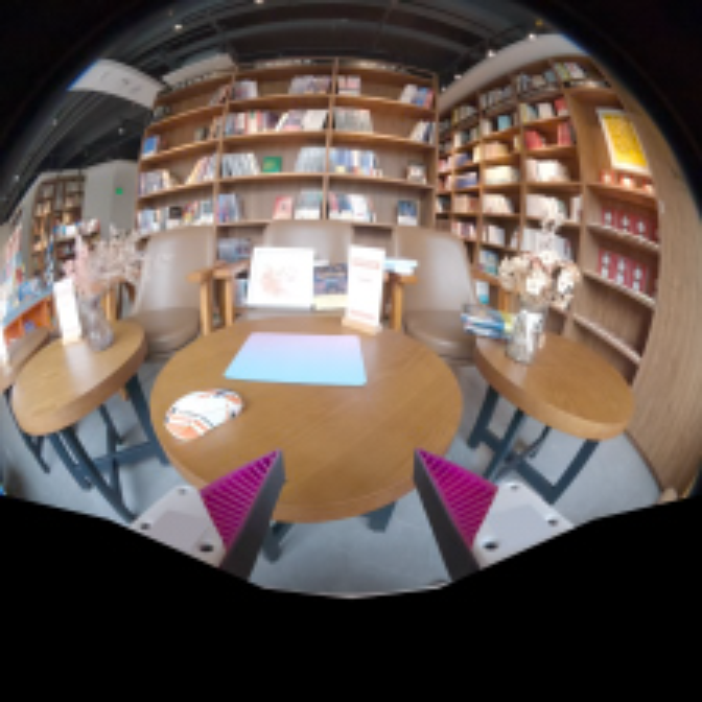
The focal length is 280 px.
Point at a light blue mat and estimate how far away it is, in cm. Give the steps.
Pixel: (299, 358)
Edge pixels: (233, 358), (361, 358)
Size in the image = 361 − 233 = 128 px
Physical size ≈ 26.1 cm
Depth = focal length × physical size ÷ size in the image = 280 × 26.1 ÷ 128 = 57.1 cm
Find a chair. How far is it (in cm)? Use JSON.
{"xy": [427, 289], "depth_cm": 129.0}
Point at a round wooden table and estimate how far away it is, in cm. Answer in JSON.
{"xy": [346, 440], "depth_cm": 34.9}
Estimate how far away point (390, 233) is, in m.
2.257
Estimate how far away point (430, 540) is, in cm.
63.3
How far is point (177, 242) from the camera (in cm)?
109.5
